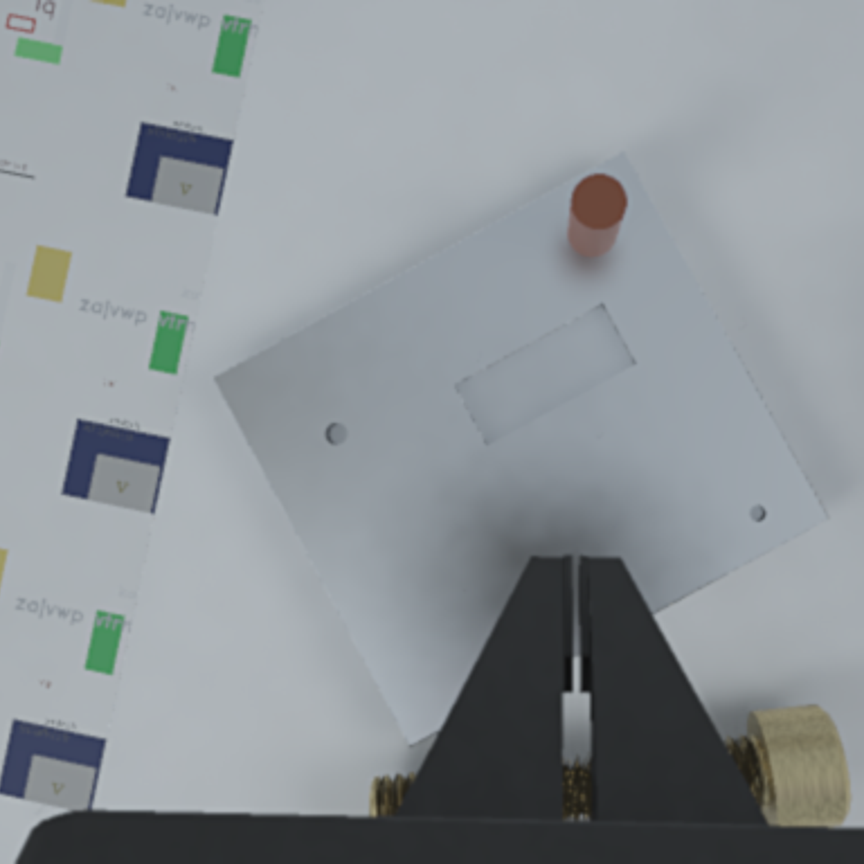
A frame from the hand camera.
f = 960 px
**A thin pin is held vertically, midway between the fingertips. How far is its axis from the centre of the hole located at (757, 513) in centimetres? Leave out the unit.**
5.4

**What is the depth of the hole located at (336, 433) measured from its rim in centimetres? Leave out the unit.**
0.6

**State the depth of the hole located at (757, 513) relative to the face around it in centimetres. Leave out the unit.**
0.4

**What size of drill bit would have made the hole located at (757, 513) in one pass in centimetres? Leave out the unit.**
0.4

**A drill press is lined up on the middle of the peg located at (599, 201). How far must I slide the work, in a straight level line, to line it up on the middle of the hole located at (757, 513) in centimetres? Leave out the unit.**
8.9

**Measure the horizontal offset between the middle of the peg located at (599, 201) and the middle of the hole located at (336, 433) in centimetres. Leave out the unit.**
9.0

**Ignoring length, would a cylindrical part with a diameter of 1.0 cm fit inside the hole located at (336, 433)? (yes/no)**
no

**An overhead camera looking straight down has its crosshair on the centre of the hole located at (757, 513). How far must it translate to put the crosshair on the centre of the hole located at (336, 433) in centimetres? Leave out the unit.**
11.7

